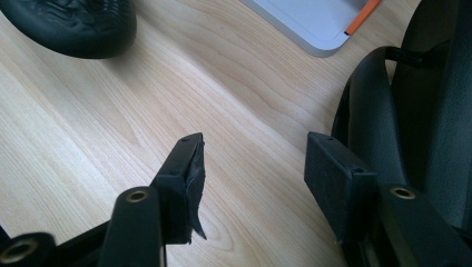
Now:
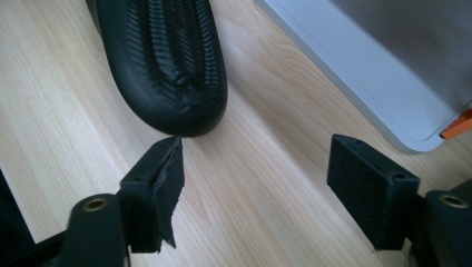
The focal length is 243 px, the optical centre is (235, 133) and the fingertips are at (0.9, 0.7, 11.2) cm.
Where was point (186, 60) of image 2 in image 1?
out of view
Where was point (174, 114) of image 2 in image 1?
[65, 31]
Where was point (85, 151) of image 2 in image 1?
[13, 106]
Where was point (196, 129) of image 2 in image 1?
[102, 52]
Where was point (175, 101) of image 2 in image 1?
[64, 19]
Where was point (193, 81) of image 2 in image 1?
[87, 6]
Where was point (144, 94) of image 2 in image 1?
[26, 12]
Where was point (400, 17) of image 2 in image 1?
out of view
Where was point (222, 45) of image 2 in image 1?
out of view
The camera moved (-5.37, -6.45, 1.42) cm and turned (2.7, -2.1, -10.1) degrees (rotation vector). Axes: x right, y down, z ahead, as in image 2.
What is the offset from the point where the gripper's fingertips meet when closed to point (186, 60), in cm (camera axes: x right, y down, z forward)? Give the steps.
In image 1: out of view, so can't triangulate
Depth by eye ≈ 16.8 cm
Right of the camera = (x - centre x) × depth / focal length = (186 - 235) × 16.8 / 243 = -3.4 cm
Down from the camera = (y - centre y) × depth / focal length = (60 - 133) × 16.8 / 243 = -5.0 cm
Offset = (right, down, depth) - fingertips = (-3.4, -5.0, 16.8) - (0.9, 0.7, 11.2) = (-4.3, -5.7, 5.6) cm
Would the fingertips close on that exact spot? no
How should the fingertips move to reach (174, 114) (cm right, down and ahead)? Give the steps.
In image 1: (65, 31)
Lens distortion: small
Without the rotation = (65, 31) rotated by (-2.7, 2.1, 10.1) degrees = (100, 20)
Shift in y = 20 - 114 = -94 px
Pixels from centre = 20 - 133 = -113 px
Depth = (focal length × move down - pixels from centre × move ahead) / shift = (243 × (-6.45) - (-113) × 1.42) / (-94) = (-1567.35 - (-160.46)) / (-94) = -1406.89 / (-94) = 15.0 cm
Right of the camera = (x - centre x) × depth / focal length = (174 - 235) × 15.0 / 243 = -3.8 cm
Down from the camera = (y - centre y) × depth / focal length = (114 - 133) × 15.0 / 243 = -1.2 cm
Offset = (right, down, depth) - fingertips = (-3.8, -1.2, 15.0) - (0.9, 0.7, 11.2) = (-4.7, -1.9, 3.8) cm
Would the fingertips close on that exact spot? no
